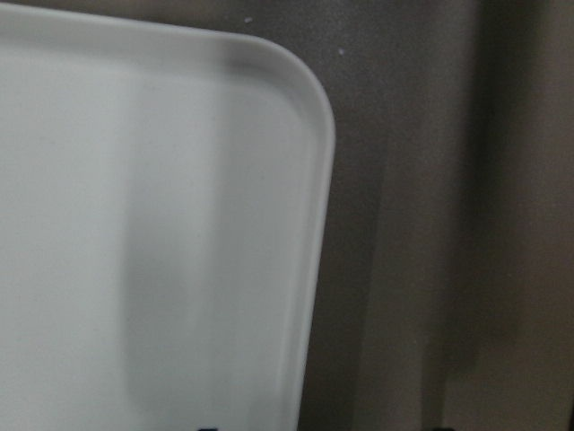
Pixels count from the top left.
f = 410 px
The camera's distance to the spot at x=346, y=375 comes out to 153 millimeters.
The picture puts the spot at x=72, y=22 at a depth of 155 millimeters.
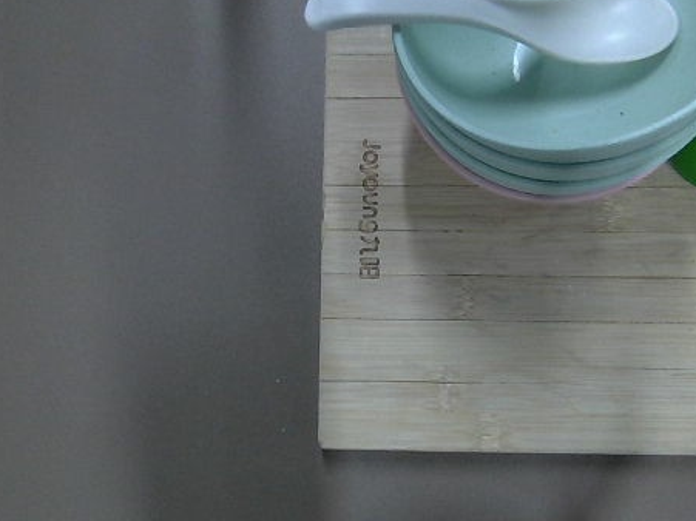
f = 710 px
The camera's distance to the spot at x=218, y=122 comes out to 384 millimeters.
The picture puts the spot at x=195, y=307 at a depth of 373 millimeters.
